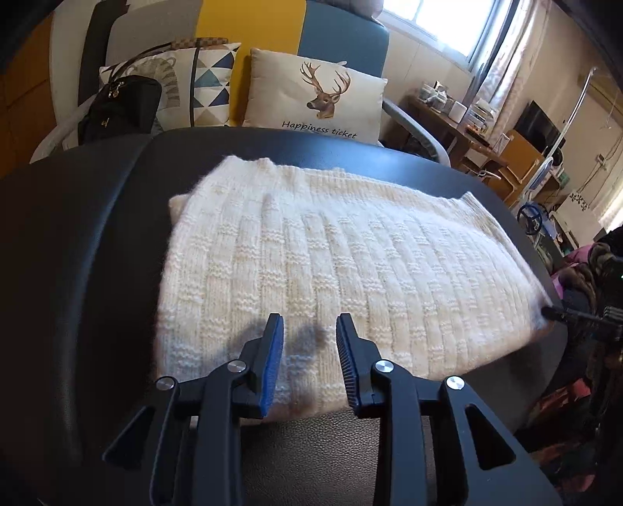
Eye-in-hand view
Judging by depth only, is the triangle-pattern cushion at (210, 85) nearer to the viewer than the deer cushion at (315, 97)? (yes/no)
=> Yes.
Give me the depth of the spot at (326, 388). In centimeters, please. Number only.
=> 12.3
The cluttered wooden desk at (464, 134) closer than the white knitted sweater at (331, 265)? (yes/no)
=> No.
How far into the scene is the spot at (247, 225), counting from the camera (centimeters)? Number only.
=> 18.2
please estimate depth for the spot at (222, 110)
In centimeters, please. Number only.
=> 63.1
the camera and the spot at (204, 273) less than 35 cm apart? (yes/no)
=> Yes.
